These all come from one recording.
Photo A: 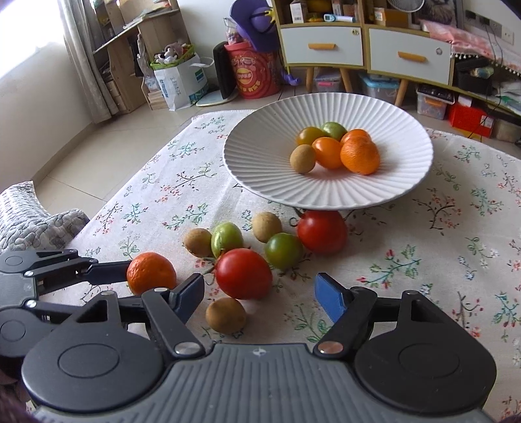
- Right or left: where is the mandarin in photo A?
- Left.
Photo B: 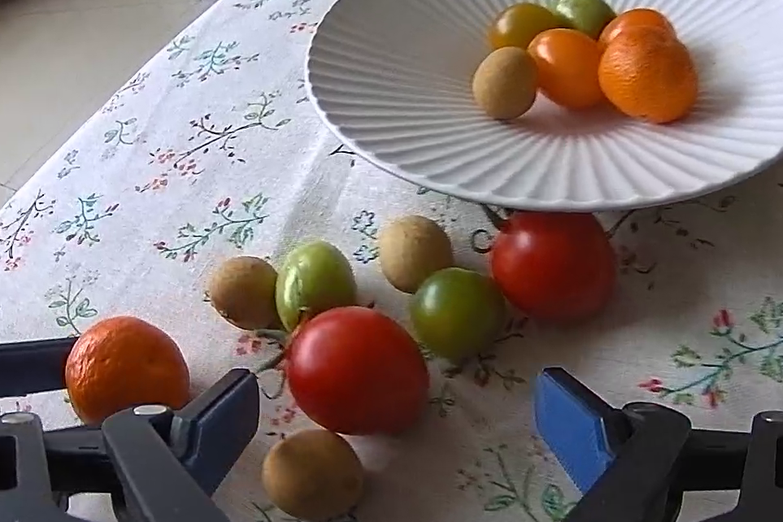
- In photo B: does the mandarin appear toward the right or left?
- Left.
